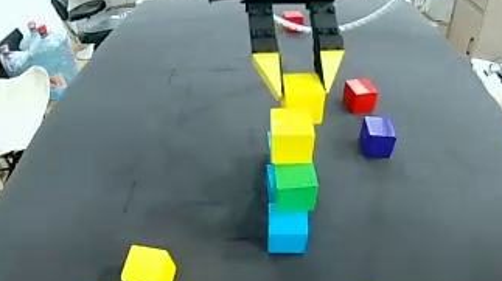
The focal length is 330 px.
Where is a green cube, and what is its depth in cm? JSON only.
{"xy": [294, 179], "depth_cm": 23.7}
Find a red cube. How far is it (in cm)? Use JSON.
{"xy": [361, 90], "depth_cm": 35.3}
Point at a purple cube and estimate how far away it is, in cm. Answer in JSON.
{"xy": [378, 137], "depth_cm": 30.4}
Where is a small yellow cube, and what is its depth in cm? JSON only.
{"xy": [305, 93], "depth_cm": 24.5}
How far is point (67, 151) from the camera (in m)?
0.369
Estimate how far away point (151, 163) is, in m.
0.342
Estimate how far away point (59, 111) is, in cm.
43.1
